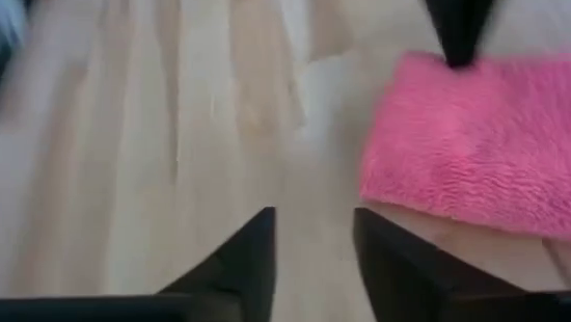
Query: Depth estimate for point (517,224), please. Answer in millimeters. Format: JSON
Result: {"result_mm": 133}
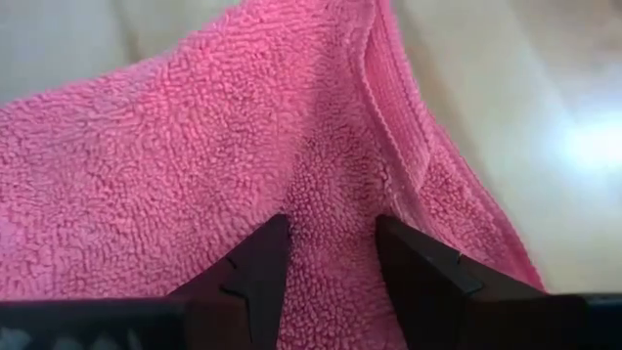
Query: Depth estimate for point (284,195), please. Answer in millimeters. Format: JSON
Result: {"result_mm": 111}
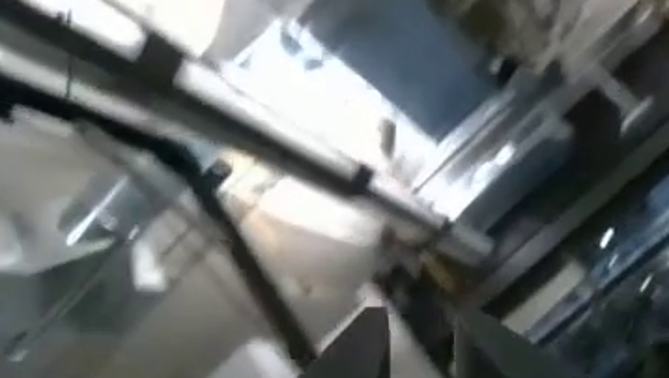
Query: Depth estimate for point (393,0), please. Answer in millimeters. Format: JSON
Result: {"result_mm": 2273}
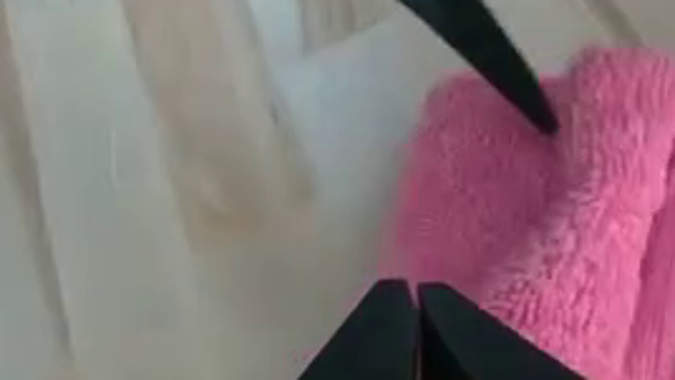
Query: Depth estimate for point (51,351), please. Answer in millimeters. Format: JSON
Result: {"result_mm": 248}
